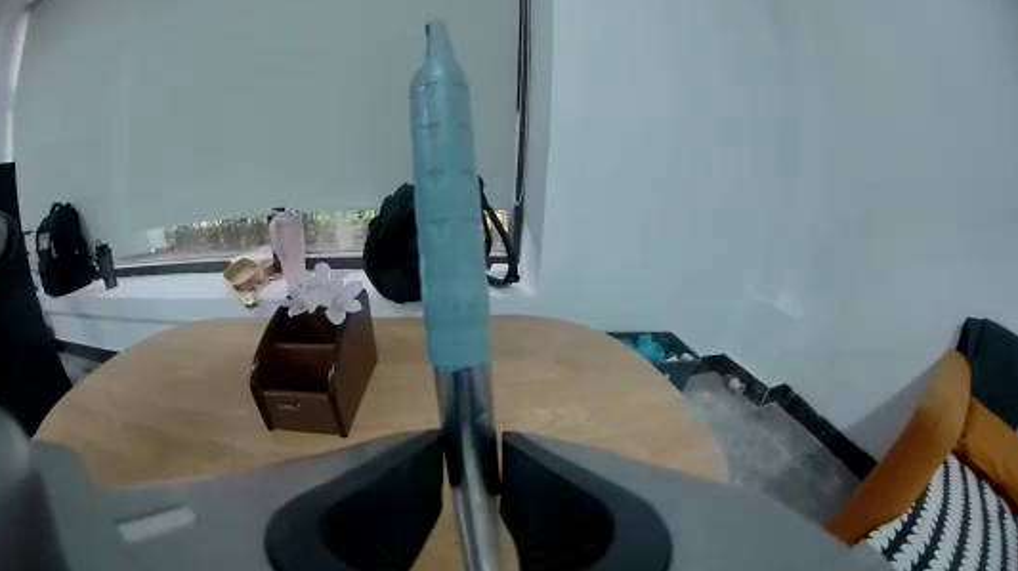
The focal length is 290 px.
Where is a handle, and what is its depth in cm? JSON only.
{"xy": [444, 155], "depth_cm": 8.5}
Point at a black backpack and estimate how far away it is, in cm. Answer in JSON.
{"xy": [388, 256], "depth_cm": 74.5}
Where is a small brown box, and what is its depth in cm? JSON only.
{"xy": [312, 365], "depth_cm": 29.0}
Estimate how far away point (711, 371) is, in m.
1.055
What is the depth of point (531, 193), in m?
0.872
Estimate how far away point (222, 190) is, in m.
0.841
